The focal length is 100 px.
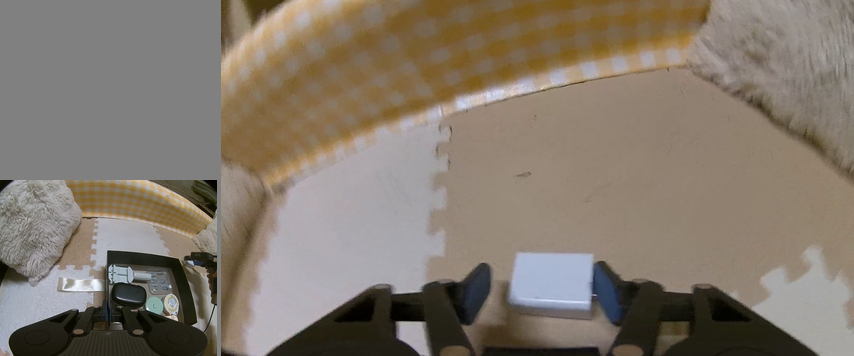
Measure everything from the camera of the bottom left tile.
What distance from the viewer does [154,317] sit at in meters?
0.08

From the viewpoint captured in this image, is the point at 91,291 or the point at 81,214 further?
the point at 81,214

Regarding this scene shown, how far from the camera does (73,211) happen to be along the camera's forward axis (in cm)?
25.8

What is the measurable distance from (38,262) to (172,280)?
0.36 metres

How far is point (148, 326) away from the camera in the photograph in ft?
0.22

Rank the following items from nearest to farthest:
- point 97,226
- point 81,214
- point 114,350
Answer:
1. point 114,350
2. point 81,214
3. point 97,226

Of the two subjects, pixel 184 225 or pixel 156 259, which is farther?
pixel 184 225

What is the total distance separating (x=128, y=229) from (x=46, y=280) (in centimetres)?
35.4

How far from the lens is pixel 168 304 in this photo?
0.21 m

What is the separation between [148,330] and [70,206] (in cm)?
34.3

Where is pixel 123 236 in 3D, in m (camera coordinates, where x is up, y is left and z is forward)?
(0.152, -0.055, 0.346)

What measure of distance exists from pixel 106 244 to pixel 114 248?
3.0cm

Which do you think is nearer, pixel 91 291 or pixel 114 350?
pixel 114 350

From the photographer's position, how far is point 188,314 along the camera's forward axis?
0.18 metres

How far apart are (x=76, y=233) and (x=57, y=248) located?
14.5 cm

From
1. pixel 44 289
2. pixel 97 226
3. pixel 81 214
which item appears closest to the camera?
pixel 44 289

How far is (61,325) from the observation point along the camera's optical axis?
0.06 metres

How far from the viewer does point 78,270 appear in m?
0.26

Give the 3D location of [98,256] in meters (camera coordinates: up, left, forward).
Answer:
(0.062, 0.028, 0.284)

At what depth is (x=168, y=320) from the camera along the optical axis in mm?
66

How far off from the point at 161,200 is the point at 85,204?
330mm

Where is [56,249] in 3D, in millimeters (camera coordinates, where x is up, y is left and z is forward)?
(74, 131, 224)

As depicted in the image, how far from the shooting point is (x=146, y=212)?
36.9 centimetres
